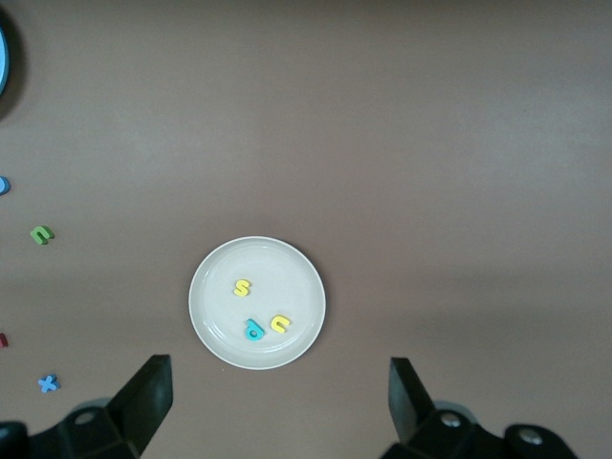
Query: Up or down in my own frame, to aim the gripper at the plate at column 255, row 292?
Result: down
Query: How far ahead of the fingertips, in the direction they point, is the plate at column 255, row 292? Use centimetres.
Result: 38
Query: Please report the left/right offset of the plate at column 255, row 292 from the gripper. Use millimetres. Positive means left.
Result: 64
